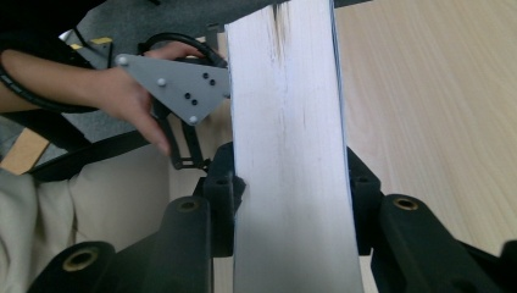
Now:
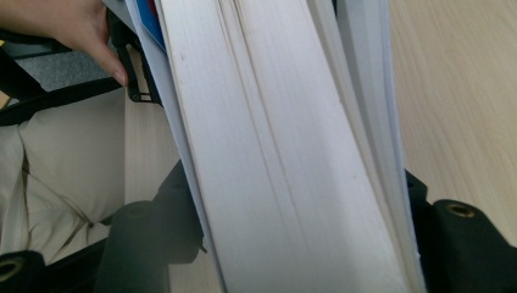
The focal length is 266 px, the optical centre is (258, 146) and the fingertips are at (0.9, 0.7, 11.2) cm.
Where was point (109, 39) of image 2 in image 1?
[151, 108]
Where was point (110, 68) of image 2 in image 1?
[153, 139]
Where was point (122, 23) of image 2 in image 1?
[162, 103]
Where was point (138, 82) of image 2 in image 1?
[179, 149]
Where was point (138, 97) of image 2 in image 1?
[180, 163]
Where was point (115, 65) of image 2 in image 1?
[158, 136]
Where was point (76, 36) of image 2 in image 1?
[121, 108]
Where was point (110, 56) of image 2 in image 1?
[153, 127]
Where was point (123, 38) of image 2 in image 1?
[164, 112]
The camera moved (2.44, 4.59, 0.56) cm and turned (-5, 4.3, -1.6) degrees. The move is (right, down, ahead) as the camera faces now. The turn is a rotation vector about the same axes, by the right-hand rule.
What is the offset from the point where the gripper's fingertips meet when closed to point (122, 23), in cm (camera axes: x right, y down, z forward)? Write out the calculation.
In image 1: (162, 103)
Lens distortion: small
Without the rotation = (162, 103) rotated by (5, -4.3, 1.6) degrees = (138, 74)
Shift in y = 74 - 23 = 51 px
Pixels from centre = 74 - 146 = -72 px
Depth = (focal length · move down - pixels from centre · move ahead) / shift = (266 · 4.59 - (-72) · 0.56) / 51 = (1220.94 - (-40.32)) / 51 = 1261.26 / 51 = 24.7 cm
Right of the camera = (x - centre x) · depth / focal length = (122 - 258) · 24.7 / 266 = -12.6 cm
Down from the camera = (y - centre y) · depth / focal length = (23 - 146) · 24.7 / 266 = -11.4 cm
Offset = (right, down, depth) - fingertips = (-12.6, -11.4, 24.7) - (0.9, 0.7, 11.2) = (-13.5, -12.1, 13.5) cm
Is that point where the fingertips would close? no
